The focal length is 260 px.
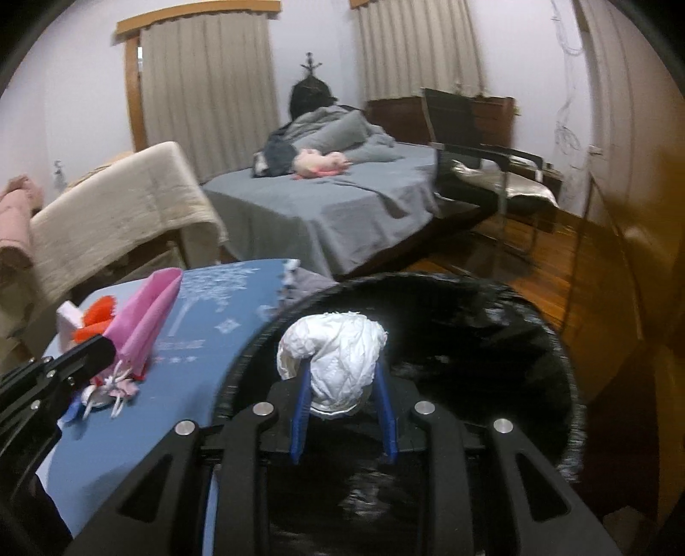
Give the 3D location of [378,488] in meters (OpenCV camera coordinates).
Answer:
(0.037, 0.205, 0.216)

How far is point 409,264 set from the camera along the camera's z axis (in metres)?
1.318

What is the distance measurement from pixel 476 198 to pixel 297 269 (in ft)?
3.064

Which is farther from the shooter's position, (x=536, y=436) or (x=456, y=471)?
(x=536, y=436)

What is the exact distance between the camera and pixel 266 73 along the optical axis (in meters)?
2.072

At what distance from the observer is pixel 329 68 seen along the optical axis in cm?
241.8

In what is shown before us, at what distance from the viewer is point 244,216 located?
124.9 cm

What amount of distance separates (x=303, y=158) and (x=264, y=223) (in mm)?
426

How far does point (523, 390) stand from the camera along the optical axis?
0.210 metres

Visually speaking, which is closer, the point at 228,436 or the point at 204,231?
the point at 228,436

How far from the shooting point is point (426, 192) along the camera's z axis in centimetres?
117.1

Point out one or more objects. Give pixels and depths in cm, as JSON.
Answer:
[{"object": "black-lined trash bin", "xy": [492, 308], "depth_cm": 25.8}, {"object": "blue tabletop", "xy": [206, 342], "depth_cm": 29.5}]

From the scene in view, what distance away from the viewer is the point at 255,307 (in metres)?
0.347

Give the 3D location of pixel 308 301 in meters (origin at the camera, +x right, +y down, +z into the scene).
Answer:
(-0.042, 0.012, 0.315)

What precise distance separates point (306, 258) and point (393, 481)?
2.432 feet

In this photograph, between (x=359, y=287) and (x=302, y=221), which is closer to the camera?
(x=359, y=287)

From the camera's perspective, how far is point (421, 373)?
1.145 ft

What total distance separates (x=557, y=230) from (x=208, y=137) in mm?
3360
